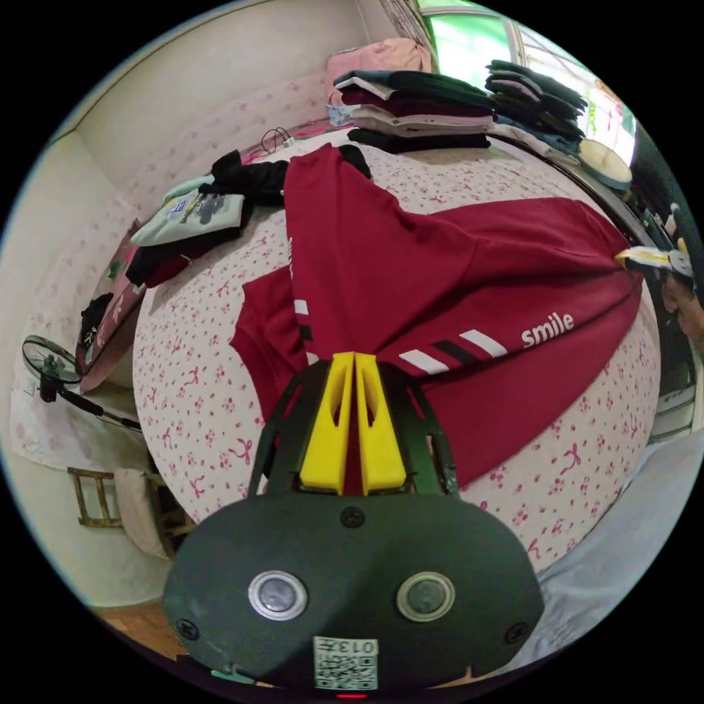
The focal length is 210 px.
**Question:** From where this photo was taken, how far away is point 380,292? I need it in cm.
**Answer:** 18.5

**Question:** What distance separates point 261,203 from the camera? I need it in cm.
**Answer:** 31.8

**Question:** Need to know how much deeper point 457,361 is than point 278,477. I need it in cm.
**Answer:** 8.1

**Question:** From this vantage point, how far off is point 471,466? I need it in cm.
**Answer:** 12.1

**Question:** Is point 485,332 more in the foreground than point 314,225?
**Answer:** Yes.

